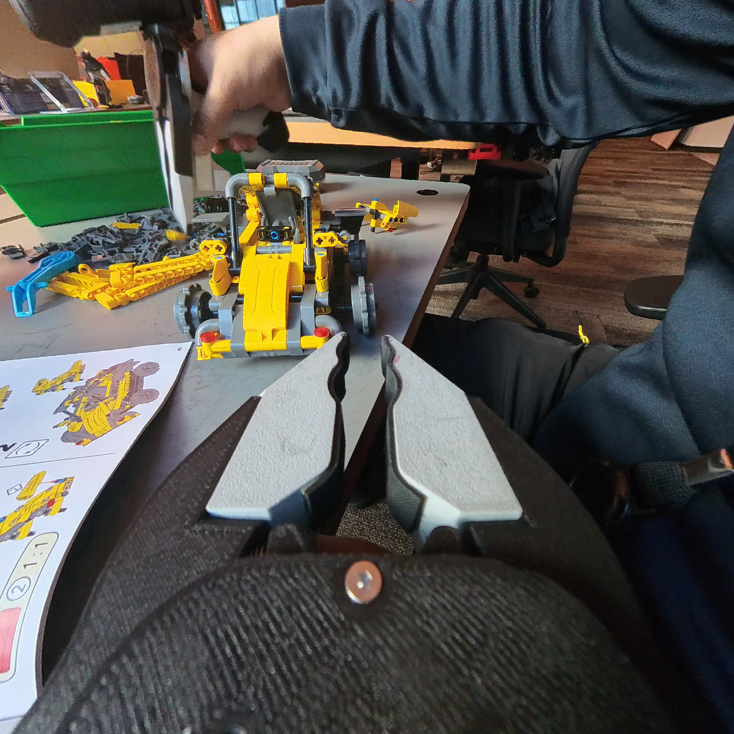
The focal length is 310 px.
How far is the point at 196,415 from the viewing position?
17.2 cm

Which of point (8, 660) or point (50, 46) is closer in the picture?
point (8, 660)

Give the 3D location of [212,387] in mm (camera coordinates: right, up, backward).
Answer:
(-94, -13, -188)

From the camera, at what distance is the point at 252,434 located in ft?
0.267

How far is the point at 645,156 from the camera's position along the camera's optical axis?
385.7cm

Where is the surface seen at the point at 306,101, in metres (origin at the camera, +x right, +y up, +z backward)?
(-0.061, 0.267, -0.310)

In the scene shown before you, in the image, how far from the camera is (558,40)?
0.869ft

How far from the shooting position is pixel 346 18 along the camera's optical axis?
276mm

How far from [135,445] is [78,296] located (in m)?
0.194

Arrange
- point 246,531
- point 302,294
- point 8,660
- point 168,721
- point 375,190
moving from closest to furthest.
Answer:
point 168,721
point 246,531
point 8,660
point 302,294
point 375,190

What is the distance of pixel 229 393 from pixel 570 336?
0.383 m

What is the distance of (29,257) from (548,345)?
0.563 metres

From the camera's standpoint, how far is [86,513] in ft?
0.376

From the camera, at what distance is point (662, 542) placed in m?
0.135

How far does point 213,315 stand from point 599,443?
26.2 centimetres

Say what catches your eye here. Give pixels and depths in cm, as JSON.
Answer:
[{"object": "yellow brick vehicle", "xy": [273, 274], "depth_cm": 18.7}, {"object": "table", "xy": [401, 254], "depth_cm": 32.6}]

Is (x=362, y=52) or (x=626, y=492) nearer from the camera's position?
(x=626, y=492)

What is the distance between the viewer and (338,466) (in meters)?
0.075
